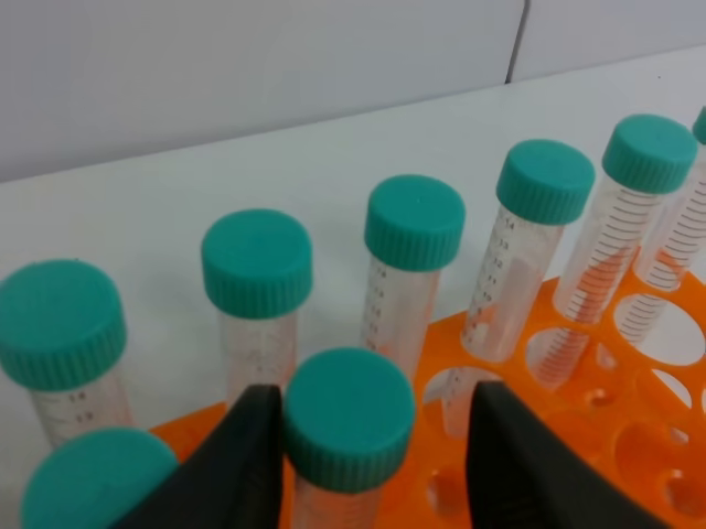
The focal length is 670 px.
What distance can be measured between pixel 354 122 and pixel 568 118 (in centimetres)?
13.9

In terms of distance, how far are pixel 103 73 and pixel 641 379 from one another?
10.55 inches

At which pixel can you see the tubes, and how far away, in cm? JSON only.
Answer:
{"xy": [400, 289], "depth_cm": 15.4}

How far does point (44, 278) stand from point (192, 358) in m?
0.149

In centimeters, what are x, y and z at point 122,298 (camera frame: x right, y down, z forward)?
(-10.1, 1.3, 28.7)

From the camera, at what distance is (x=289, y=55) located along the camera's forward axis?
1.182ft

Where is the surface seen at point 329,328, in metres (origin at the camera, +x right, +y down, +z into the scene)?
(-0.013, 0.026, 0.283)

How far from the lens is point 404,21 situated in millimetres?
380

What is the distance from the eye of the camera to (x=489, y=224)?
0.346 m

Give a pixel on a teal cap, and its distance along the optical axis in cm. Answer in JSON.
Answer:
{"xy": [415, 223], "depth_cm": 13.9}

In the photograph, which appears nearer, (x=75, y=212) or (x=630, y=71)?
(x=75, y=212)

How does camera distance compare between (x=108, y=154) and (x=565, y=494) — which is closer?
(x=565, y=494)

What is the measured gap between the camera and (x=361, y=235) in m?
0.331

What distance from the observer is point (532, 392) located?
18.9cm

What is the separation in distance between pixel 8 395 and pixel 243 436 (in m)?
0.181

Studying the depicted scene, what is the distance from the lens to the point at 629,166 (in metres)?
0.172

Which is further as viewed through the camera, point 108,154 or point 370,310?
point 108,154

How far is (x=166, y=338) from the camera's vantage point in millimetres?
273

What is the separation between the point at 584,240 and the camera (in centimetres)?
19.8
